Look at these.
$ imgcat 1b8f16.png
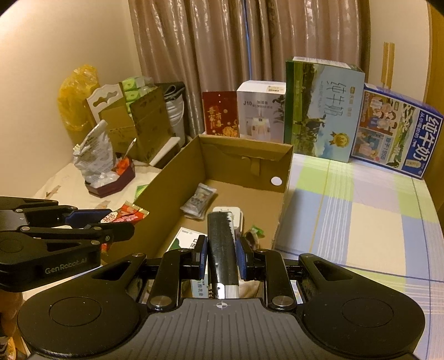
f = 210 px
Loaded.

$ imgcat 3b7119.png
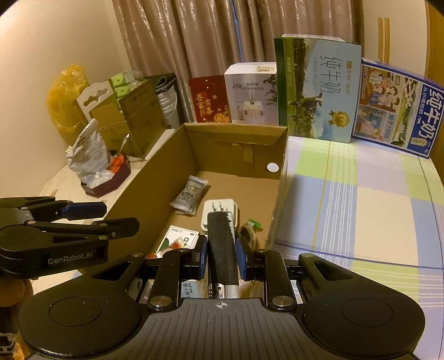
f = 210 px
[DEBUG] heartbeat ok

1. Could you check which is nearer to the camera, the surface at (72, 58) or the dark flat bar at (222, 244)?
dark flat bar at (222, 244)
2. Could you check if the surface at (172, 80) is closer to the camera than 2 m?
Yes.
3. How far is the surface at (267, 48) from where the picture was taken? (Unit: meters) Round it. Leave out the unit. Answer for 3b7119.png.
1.11
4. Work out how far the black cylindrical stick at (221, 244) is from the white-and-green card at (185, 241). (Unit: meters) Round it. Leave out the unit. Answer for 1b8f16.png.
0.23
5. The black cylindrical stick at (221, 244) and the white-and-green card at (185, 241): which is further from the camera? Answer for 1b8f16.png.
white-and-green card
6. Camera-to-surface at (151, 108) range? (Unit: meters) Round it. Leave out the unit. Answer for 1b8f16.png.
1.17
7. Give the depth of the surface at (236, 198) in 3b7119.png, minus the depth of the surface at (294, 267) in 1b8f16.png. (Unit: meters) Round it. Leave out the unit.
0.33
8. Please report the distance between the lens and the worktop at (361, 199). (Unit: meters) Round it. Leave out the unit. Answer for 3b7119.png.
0.36
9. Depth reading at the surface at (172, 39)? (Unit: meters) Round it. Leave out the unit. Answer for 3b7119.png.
1.19
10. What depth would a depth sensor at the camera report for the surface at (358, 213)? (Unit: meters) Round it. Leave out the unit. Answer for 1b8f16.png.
0.40
